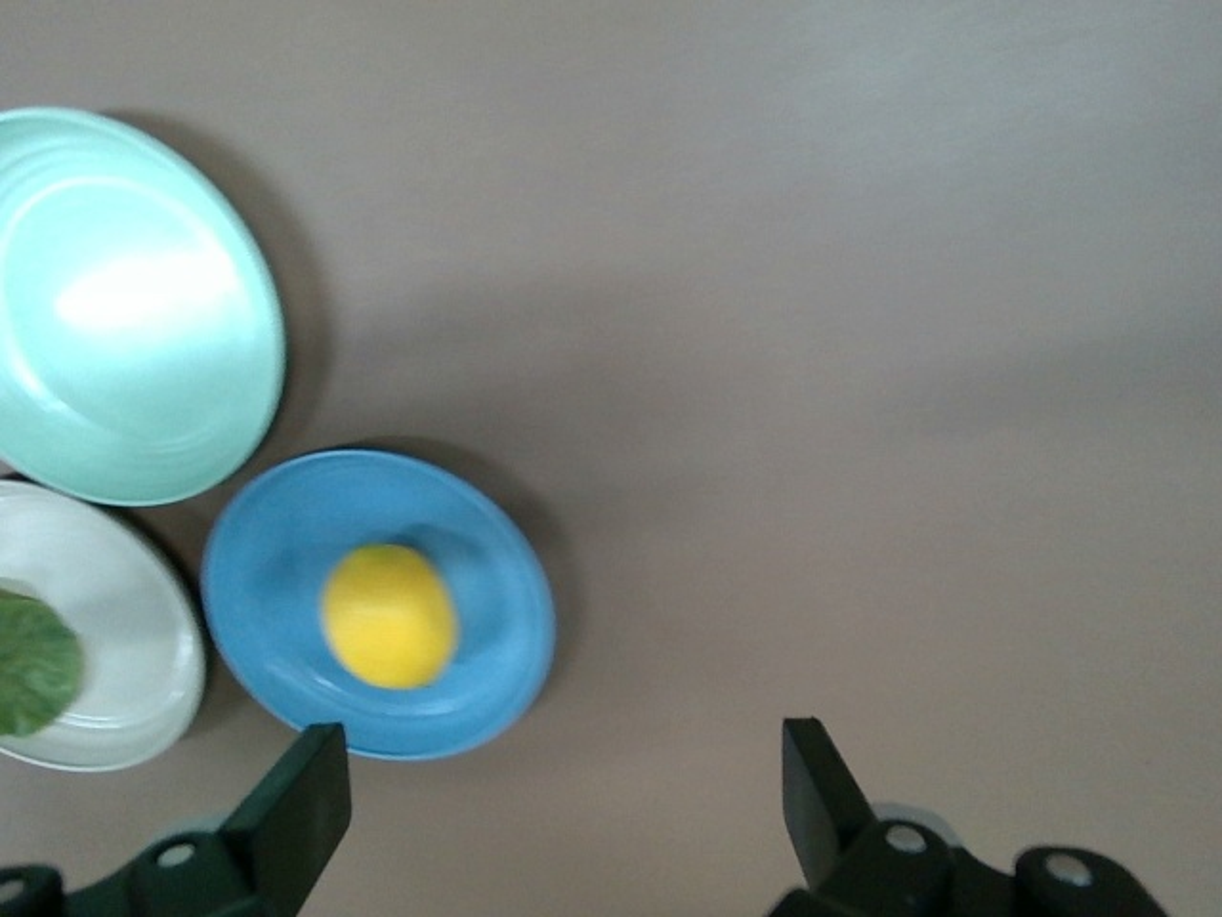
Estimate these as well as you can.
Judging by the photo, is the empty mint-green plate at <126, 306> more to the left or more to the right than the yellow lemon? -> left
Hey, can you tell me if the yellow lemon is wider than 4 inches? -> no
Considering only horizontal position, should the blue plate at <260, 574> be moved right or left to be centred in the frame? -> right
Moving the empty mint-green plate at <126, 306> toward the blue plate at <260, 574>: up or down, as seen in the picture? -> down
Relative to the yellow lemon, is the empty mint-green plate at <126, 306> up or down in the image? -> up
